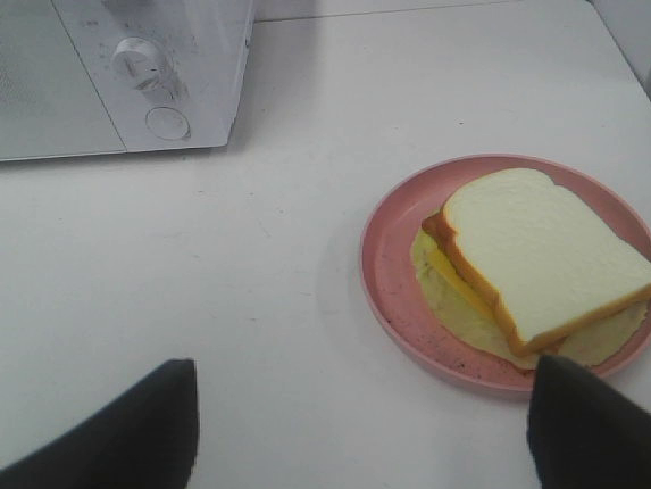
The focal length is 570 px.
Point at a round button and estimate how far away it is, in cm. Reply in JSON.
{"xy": [167, 124], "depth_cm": 49.6}
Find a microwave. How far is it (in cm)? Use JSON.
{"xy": [105, 76], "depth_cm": 45.7}
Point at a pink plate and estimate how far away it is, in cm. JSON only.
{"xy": [400, 307], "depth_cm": 41.0}
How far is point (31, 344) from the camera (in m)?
0.417
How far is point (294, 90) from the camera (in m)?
0.593
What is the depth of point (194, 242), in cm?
46.8
